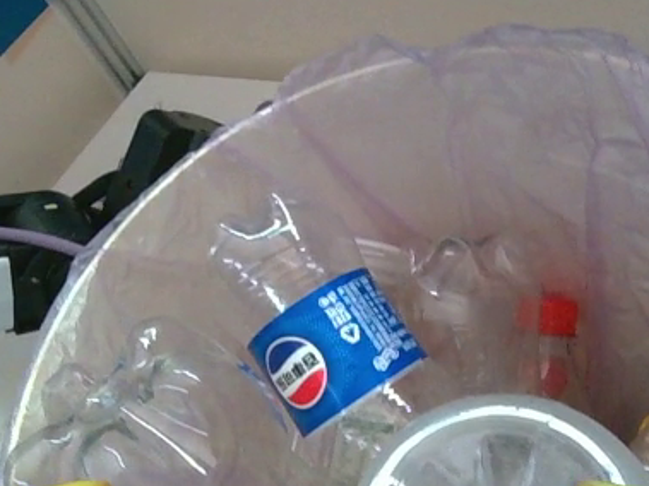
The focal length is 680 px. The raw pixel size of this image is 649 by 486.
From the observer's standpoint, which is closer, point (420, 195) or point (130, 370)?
point (130, 370)

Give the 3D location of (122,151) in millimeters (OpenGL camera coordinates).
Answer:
(-251, 113, -845)

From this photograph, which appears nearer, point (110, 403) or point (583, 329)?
point (110, 403)

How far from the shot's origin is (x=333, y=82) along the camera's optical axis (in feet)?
0.913

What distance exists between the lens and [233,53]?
0.853 meters

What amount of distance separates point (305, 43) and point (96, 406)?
1.972 ft

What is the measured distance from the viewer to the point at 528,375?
0.935ft

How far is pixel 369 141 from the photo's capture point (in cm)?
29.6

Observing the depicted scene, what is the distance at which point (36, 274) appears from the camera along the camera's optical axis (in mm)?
367

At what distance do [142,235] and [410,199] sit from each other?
12.3 cm

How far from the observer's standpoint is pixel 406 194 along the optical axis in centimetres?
31.7

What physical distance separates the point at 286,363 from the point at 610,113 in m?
0.149

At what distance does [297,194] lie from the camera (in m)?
0.305

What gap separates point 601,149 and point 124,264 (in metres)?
0.192

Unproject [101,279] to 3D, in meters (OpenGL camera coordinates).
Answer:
(-0.087, -0.015, -0.264)

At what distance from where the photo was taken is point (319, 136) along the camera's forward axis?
292 mm

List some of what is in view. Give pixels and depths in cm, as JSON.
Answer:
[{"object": "bin", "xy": [613, 137], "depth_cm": 25.0}, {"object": "blue label", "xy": [336, 351], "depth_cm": 23.7}, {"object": "red cap", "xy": [555, 319], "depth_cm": 32.7}]

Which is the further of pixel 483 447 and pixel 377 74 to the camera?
pixel 377 74
